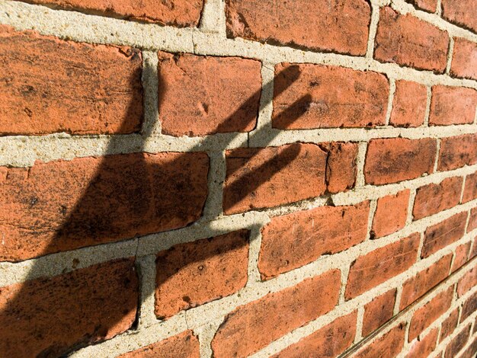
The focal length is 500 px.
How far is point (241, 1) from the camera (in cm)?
50.0
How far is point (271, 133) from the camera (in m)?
0.554
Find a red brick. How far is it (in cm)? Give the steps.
Pixel: (283, 174)
Opposite edges: (225, 186), (354, 161)
Span in the image = sqrt((354 - 225)^2 + (186 - 161)^2) = 131 px
True span: about 15.0 cm
Distance = focal length * true span / span in the image = 500 * 15.0 / 131 = 57.3 cm
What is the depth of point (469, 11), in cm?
79.1
